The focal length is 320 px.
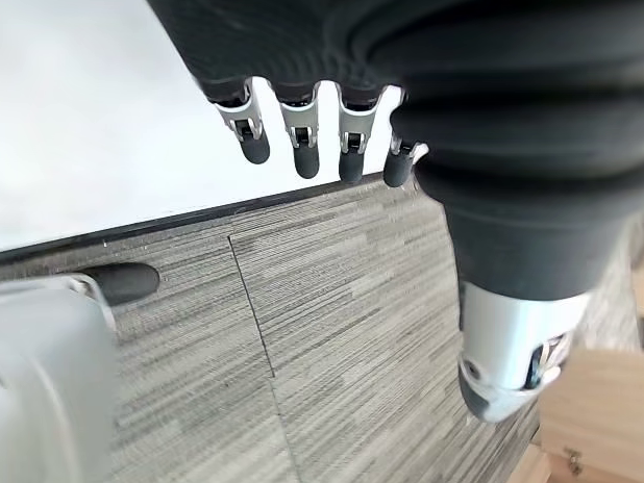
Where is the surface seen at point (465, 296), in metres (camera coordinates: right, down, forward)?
(0.036, 0.014, 0.080)

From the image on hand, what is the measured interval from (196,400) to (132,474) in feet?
0.417

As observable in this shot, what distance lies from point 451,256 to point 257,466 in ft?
2.570

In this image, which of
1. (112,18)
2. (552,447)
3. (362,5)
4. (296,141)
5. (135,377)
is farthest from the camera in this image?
(552,447)

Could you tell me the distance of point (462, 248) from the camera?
0.073 metres

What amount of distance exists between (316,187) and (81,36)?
48.3cm

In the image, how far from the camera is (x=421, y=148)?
0.157m

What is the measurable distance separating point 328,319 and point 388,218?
12.84 inches

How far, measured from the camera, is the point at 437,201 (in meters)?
0.072

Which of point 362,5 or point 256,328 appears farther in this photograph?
point 256,328

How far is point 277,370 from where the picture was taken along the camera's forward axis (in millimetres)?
636

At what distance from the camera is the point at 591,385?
1.080m

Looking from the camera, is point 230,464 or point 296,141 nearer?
point 296,141

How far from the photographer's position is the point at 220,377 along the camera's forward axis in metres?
0.572

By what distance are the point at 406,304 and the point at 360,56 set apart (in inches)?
34.14

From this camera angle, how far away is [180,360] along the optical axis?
0.541 meters

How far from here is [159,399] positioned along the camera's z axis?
51.5 centimetres

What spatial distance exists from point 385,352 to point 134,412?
0.549 meters

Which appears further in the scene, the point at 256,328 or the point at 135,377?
the point at 256,328

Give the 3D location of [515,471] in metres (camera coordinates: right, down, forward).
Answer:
(0.701, 0.834, 1.129)

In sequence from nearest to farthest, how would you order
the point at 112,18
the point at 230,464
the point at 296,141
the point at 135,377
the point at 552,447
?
1. the point at 296,141
2. the point at 112,18
3. the point at 135,377
4. the point at 230,464
5. the point at 552,447

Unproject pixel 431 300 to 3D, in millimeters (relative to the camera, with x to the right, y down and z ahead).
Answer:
(323, 173, 942)

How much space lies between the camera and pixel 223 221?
616 mm
